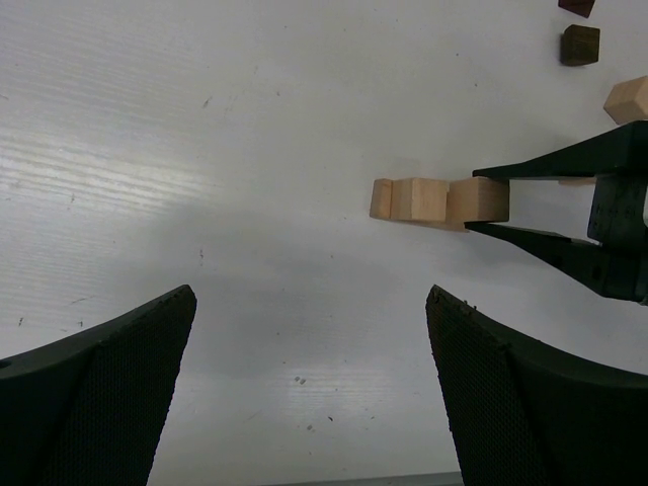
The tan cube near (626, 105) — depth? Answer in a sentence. The tan cube near (626, 105) lies at roughly 38.4cm from the camera.
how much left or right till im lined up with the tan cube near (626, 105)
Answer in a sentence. I need to move sideways to line up with the tan cube near (626, 105), and the move is 29.8cm right.
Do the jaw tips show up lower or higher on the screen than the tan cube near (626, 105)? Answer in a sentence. In the frame, the jaw tips appear lower than the tan cube near (626, 105).
